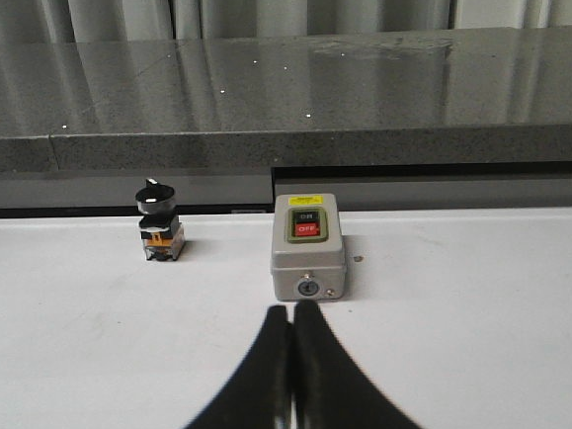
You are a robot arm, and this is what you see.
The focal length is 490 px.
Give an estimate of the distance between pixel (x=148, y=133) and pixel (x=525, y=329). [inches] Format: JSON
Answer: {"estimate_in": 14.9}
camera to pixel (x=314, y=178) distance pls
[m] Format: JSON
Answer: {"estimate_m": 0.529}
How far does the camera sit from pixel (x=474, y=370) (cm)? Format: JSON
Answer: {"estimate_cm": 32.9}
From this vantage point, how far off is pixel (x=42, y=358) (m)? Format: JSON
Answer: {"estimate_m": 0.358}
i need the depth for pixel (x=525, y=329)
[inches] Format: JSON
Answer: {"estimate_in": 14.2}
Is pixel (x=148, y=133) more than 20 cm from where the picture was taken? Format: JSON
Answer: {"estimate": true}
